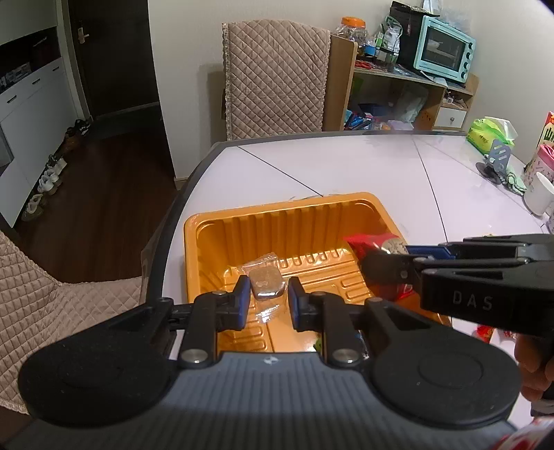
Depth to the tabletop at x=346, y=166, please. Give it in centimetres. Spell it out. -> Forty-four centimetres
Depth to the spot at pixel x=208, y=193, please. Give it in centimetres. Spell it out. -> Thirty-eight centimetres
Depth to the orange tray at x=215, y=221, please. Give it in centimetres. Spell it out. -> Twenty-five centimetres
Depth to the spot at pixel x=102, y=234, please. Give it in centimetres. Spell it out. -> One hundred twenty-three centimetres
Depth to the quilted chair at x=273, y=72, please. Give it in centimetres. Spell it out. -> Ninety-two centimetres
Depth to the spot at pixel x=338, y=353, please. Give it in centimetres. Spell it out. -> Six centimetres
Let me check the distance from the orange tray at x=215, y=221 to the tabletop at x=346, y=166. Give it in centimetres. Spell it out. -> Twenty-nine centimetres
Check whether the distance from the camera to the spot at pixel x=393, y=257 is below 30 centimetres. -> Yes
